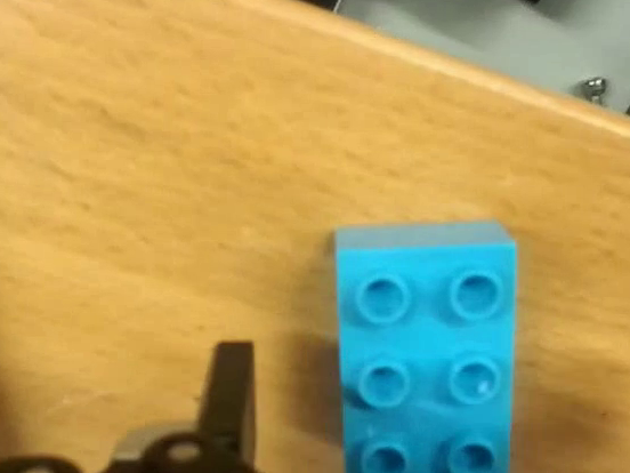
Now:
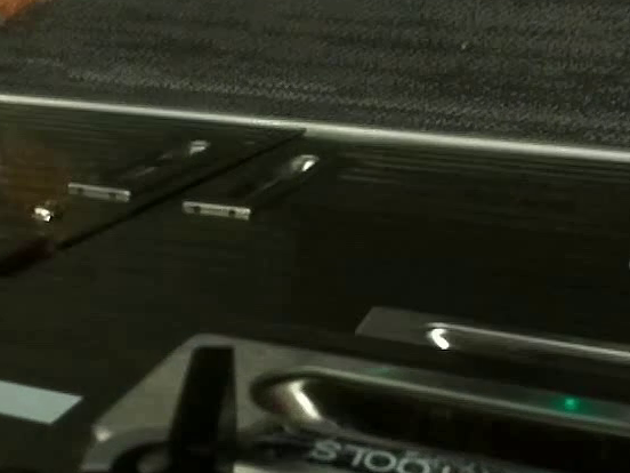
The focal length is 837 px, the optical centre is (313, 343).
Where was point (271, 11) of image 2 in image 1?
out of view
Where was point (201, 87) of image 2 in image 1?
out of view
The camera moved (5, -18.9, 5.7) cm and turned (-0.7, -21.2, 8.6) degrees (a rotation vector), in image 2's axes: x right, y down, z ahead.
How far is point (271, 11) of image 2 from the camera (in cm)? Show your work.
In image 1: out of view, so can't triangulate
Depth by eye ≈ 94.9 cm
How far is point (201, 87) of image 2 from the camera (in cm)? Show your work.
In image 1: out of view, so can't triangulate
Depth by eye ≈ 100.6 cm
